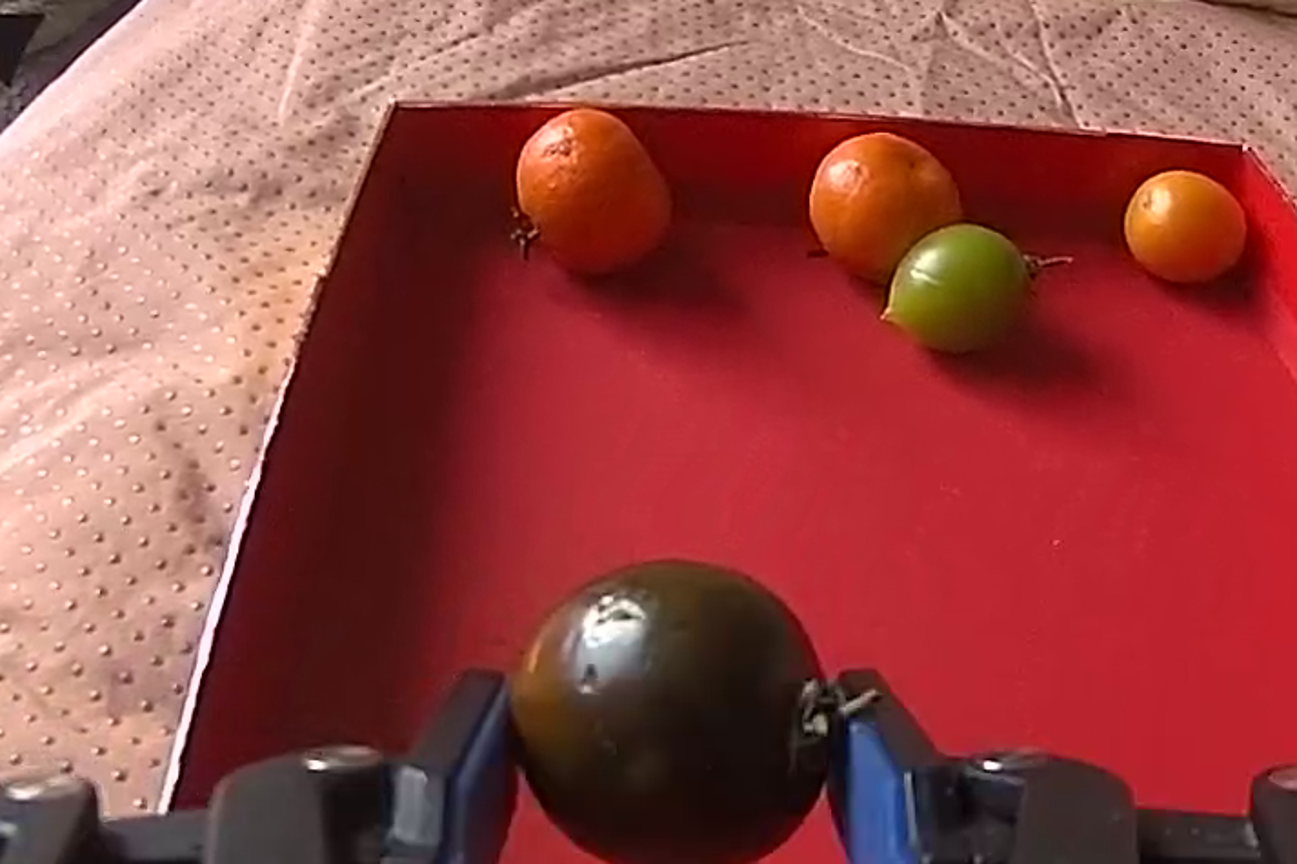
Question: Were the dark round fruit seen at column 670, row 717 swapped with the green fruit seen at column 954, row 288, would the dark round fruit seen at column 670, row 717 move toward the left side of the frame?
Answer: no

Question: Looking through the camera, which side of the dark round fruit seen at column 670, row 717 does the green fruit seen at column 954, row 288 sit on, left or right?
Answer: right

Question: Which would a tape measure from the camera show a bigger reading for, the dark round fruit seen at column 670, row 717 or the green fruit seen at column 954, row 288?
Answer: the green fruit

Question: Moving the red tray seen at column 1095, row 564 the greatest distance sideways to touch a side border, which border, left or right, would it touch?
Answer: left

